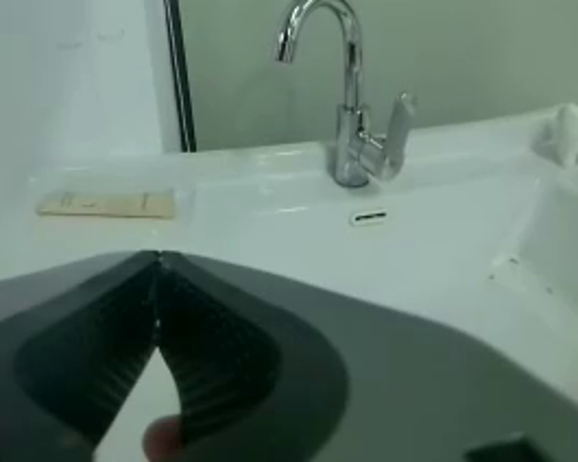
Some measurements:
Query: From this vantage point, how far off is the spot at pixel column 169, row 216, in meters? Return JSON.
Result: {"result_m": 0.419}
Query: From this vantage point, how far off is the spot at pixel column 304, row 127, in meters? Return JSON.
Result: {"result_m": 0.698}
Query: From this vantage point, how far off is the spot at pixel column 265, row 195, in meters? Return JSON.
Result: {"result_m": 0.458}
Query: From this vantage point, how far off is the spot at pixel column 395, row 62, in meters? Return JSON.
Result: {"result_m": 0.662}
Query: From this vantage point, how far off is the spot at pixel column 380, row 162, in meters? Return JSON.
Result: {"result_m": 0.404}
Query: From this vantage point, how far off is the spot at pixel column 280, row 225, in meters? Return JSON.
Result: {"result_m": 0.437}
